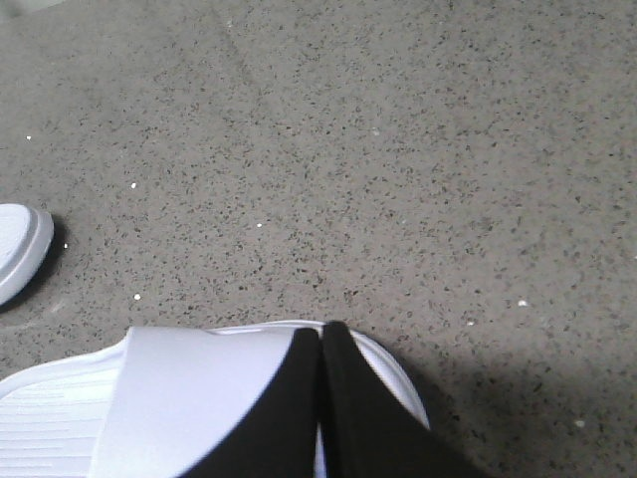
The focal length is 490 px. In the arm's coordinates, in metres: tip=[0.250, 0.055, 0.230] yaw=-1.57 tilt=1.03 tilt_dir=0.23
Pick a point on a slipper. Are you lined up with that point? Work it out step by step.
Slipper: pixel (142, 407)
Spot straight below the gripper: (420, 452)
Offset right in the picture: about -0.096 m
Offset up in the picture: about 0.015 m
Picture right, in the arm's axes = (cos(yaw), sin(yaw)) = (cos(-1.57), sin(-1.57)) = (0.001, -1.000)
Picture up, in the arm's axes = (-sin(yaw), cos(yaw)) = (1.000, 0.001)
Move = offset right * picture right + offset up * picture up = -0.096 * (0.001, -1.000) + 0.015 * (1.000, 0.001) = (0.015, 0.096) m
Goal = tip + move = (0.250, 0.055) + (0.015, 0.096) = (0.265, 0.151) m
Distance to move = sqrt(0.015^2 + 0.096^2) = 0.097 m
Lined up (within 0.02 m)? 0.097 >= 0.02, so no
